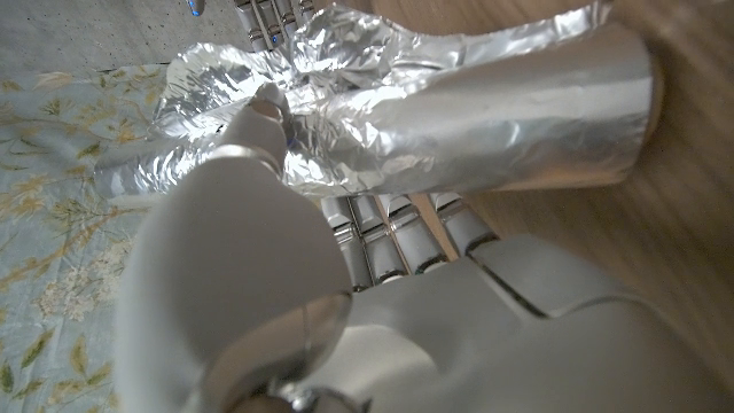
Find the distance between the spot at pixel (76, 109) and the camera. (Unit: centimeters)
62.2 cm.
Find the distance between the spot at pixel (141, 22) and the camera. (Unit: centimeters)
73.2 cm.
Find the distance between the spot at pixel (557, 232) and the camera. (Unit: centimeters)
13.7 cm.
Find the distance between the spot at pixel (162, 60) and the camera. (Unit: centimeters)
81.1 cm.
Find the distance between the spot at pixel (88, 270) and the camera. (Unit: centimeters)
42.4 cm.
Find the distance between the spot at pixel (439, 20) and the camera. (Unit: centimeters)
20.7 cm.
